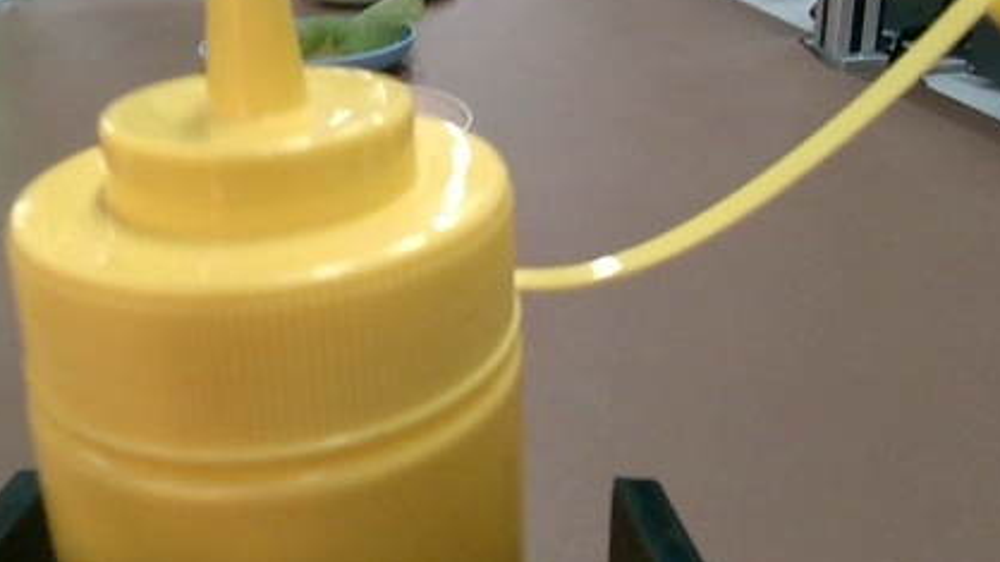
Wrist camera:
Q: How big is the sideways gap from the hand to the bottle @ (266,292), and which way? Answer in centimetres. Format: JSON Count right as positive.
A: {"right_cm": -0.4}
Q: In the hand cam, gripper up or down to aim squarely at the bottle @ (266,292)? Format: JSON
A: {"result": "up"}
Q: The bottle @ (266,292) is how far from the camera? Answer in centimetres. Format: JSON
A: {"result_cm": 9.1}
